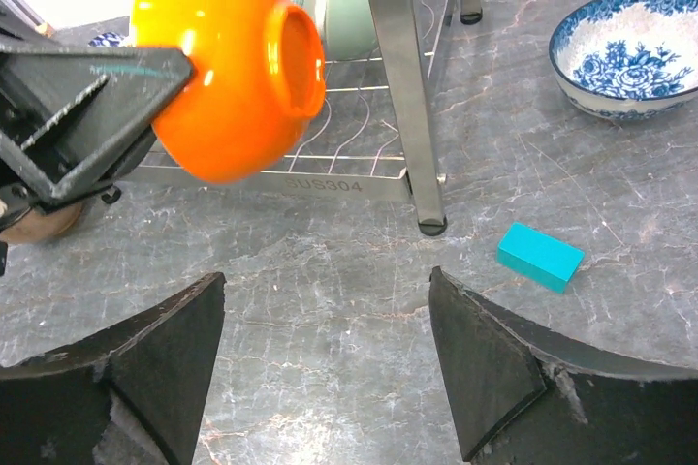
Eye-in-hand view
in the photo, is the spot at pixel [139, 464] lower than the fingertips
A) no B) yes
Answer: B
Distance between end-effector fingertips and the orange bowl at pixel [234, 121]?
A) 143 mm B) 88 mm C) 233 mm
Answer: B
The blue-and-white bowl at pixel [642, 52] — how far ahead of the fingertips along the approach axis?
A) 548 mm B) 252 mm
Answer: B
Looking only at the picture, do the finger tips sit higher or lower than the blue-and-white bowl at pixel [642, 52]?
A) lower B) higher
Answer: A
